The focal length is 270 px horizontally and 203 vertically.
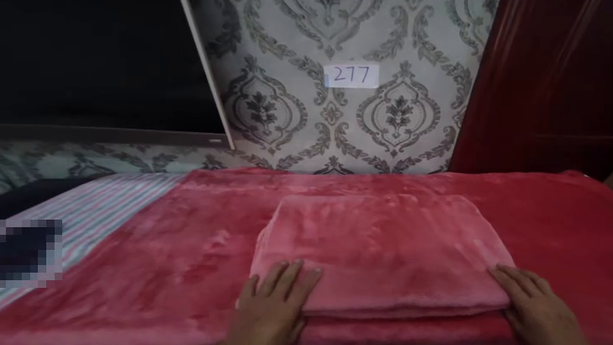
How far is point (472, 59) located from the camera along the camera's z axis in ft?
1.924

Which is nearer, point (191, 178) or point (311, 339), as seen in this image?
point (311, 339)

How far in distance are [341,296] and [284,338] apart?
0.279ft

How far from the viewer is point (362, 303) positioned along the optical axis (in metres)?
0.323

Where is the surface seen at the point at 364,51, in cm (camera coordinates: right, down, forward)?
(13.5, -35.2, 62.4)

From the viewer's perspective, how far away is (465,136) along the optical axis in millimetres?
671

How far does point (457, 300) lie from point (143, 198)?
0.725 metres

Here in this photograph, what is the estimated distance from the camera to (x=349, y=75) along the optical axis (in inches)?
25.93

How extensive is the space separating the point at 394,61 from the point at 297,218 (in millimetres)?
507

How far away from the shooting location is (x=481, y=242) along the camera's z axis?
15.51 inches

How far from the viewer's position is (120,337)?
396 mm

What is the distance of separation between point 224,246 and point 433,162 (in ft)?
2.011

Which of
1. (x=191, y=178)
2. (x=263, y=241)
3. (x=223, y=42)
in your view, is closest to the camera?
(x=263, y=241)

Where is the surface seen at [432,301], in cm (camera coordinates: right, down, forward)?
(16.2, 22.1, 30.9)

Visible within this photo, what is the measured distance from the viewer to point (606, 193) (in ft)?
1.819

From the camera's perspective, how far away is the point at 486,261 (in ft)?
1.192

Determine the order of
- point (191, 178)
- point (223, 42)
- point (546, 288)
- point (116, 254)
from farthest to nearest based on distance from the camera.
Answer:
point (191, 178), point (223, 42), point (116, 254), point (546, 288)

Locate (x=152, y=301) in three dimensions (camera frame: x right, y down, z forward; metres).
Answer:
(-0.215, 0.246, 0.432)

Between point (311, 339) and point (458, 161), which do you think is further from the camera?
point (458, 161)

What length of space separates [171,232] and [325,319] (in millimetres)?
388

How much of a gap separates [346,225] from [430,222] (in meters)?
0.153

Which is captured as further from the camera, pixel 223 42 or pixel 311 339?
pixel 223 42

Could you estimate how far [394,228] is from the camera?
0.445m
